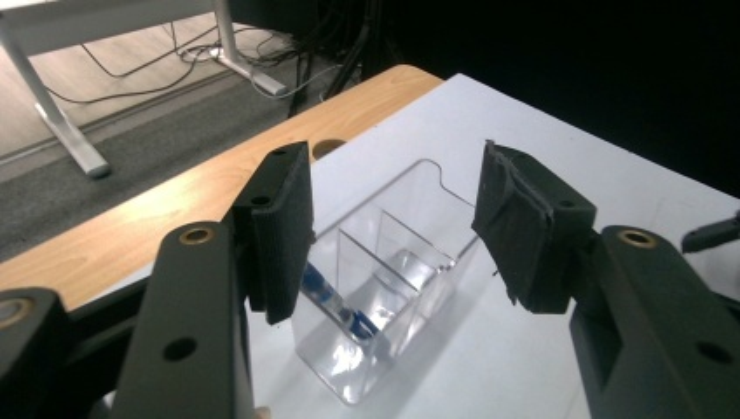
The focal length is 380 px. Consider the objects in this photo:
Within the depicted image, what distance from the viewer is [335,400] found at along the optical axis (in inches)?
9.61

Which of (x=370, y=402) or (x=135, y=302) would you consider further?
(x=370, y=402)

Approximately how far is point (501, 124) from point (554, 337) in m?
0.282

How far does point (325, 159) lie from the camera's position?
40.5 centimetres

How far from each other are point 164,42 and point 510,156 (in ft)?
7.363

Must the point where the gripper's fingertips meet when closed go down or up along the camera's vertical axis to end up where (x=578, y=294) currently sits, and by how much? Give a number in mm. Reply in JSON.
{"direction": "down", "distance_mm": 23}

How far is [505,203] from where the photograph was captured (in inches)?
3.96

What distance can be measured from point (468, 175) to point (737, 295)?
257 millimetres

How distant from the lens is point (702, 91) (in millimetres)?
876

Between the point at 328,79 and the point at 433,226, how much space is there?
5.323 feet

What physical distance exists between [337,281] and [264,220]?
0.166 m

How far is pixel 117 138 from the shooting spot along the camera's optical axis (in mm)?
1371

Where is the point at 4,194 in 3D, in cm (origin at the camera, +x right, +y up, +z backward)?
(-111.8, 4.6, -115.1)

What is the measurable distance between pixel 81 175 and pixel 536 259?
1.515m

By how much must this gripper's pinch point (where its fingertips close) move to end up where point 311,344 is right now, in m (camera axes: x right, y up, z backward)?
(-0.040, -0.087, -0.123)

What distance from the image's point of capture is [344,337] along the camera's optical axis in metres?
0.177

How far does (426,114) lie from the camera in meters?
0.480

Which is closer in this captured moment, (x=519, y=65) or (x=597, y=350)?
(x=597, y=350)

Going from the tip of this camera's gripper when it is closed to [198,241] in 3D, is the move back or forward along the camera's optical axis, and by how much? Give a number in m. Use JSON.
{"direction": "back", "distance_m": 0.032}

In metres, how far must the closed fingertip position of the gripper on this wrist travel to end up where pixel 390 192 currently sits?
0.136

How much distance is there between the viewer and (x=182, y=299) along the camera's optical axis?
0.061 meters

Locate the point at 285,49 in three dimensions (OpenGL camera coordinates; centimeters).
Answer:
(-42.5, 80.4, -189.8)

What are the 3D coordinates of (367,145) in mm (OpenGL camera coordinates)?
(-3, 72, -428)

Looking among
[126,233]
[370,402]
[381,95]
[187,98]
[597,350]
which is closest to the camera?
[597,350]

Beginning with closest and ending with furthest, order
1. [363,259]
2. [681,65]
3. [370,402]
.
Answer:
[363,259], [370,402], [681,65]

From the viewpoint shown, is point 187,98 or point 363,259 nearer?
point 363,259

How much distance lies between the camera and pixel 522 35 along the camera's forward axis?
1088 millimetres
